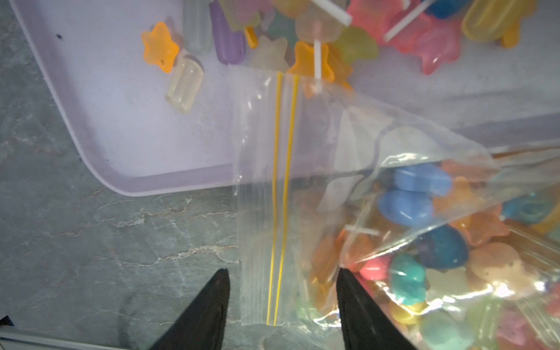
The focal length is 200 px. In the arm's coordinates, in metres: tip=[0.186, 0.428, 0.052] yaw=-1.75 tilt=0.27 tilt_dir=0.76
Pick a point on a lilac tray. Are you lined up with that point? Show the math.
Lilac tray: at (148, 150)
Where the gripper would land: (294, 233)
Offset right in the image ≈ -0.102 m
Offset up in the image ≈ 0.049 m
Image right, in the arm's axes = (cos(yaw), sin(yaw)) = (cos(-1.75), sin(-1.75)) = (-0.178, -0.984)
Image up, in the arm's axes = (-sin(yaw), cos(yaw)) = (0.984, -0.178)
Move = offset right × image right + offset up × image up = -0.102 × (-0.178, -0.984) + 0.049 × (0.984, -0.178) = (0.066, 0.092) m
Goal = tip + move = (0.186, 0.428) + (0.066, 0.092) = (0.252, 0.520) m
Distance to move = √(0.066² + 0.092²) = 0.113 m
Lined up (within 0.02 m)? 0.113 ≥ 0.02, so no
